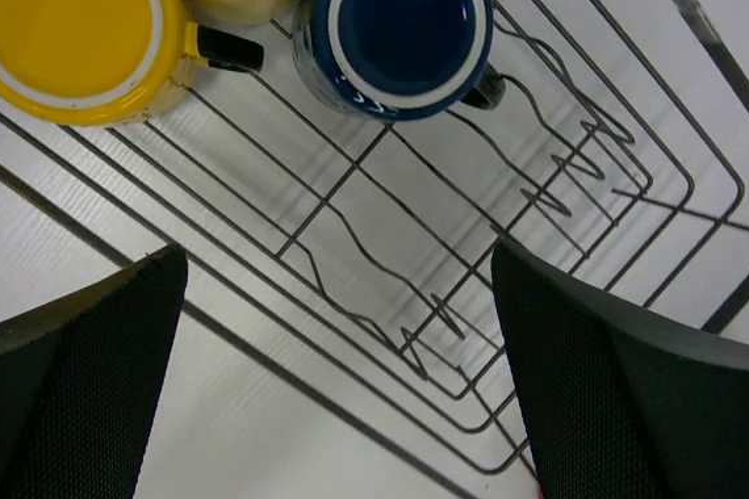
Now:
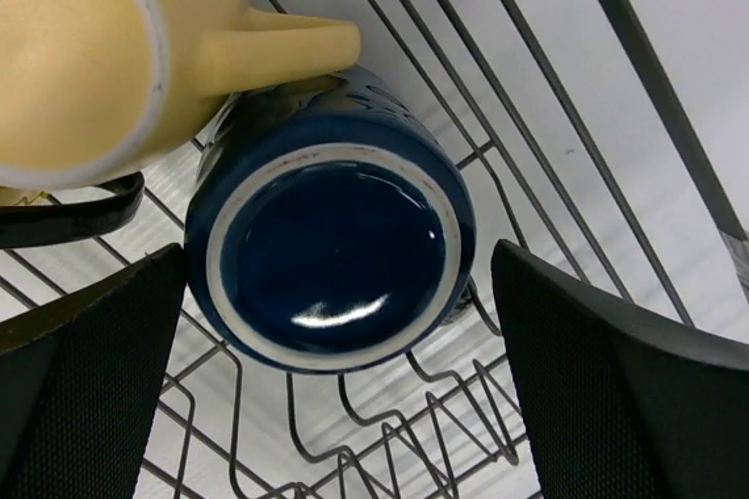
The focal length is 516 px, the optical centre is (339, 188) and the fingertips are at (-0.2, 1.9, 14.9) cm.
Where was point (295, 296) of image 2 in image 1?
[378, 61]
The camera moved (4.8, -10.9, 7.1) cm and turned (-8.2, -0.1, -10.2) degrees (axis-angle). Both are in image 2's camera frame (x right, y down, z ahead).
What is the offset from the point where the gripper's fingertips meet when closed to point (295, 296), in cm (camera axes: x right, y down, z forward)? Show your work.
Match in image 1: (378, 61)
Lens distortion: small
Corrected for the turn = (378, 61) rotated by (8.2, 0.1, 10.2) degrees = (410, -11)
Shift in y = -11 - 296 = -307 px
Pixels from centre = -11 - 188 = -199 px
Depth = (focal length × move down - pixels from centre × move ahead) / shift = (516 × (-10.9) - (-199) × 7.1) / (-307) = (-5624.4 - (-1412.9)) / (-307) = -4211.5 / (-307) = 13.7 cm
Right of the camera = (x - centre x) × depth / focal length = (295 - 339) × 13.7 / 516 = -1.2 cm
Down from the camera = (y - centre y) × depth / focal length = (296 - 188) × 13.7 / 516 = 2.9 cm
From the fingertips = (right, down, depth) - fingertips = (-1.2, 2.9, 13.7) - (-0.2, 1.9, 14.9) = (-1.0, 1.0, -1.2) cm
Would the fingertips close on that exact spot? yes
